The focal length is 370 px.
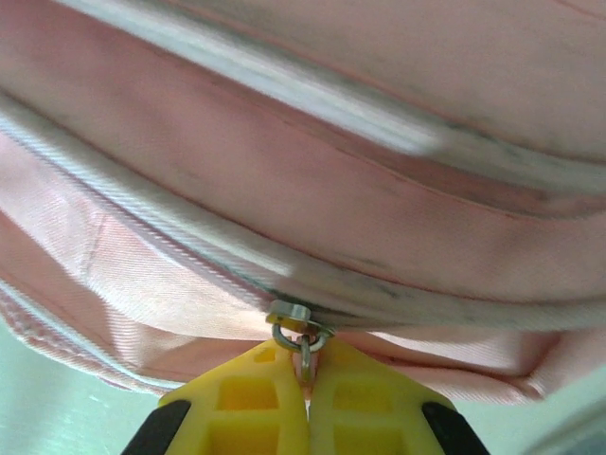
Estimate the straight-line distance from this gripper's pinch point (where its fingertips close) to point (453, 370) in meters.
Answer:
0.047

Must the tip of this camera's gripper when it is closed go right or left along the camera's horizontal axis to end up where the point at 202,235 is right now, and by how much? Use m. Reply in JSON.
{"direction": "left", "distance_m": 0.024}

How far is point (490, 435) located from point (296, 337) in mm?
159

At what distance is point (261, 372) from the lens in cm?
7.5

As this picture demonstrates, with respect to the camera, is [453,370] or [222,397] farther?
[453,370]

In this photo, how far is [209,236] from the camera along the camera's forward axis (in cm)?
8.6

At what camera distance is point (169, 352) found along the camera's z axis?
0.379ft

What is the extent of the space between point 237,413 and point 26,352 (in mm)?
207

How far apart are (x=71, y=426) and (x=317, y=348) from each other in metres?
0.198

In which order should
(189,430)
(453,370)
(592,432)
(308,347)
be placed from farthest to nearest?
(592,432) > (453,370) > (308,347) > (189,430)

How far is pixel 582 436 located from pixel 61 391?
271 millimetres

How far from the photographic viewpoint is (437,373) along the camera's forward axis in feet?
0.354

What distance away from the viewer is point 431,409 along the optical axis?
61mm

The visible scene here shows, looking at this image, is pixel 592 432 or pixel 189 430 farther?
pixel 592 432

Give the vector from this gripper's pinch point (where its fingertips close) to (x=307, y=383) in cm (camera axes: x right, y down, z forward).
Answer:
(0.0, -0.4, -2.2)

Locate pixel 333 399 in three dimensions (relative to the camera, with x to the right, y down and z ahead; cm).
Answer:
(0.6, 3.1, 6.6)

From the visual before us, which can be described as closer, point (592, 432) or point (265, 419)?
point (265, 419)

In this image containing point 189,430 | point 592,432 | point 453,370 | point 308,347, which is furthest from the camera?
point 592,432

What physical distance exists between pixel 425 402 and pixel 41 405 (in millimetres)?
231

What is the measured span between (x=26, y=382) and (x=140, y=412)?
0.068m

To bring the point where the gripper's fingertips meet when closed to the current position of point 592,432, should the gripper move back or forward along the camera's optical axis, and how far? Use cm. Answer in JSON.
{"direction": "forward", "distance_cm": 8.3}

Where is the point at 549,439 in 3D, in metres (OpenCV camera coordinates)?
(0.123, 0.104, 0.182)

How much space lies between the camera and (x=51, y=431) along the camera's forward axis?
207 mm

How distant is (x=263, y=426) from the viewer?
0.194 feet

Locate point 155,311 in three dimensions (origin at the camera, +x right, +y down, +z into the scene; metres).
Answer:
(-0.041, 0.023, 0.103)

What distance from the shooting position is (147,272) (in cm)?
9.7

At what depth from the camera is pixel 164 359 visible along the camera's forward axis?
0.116 m
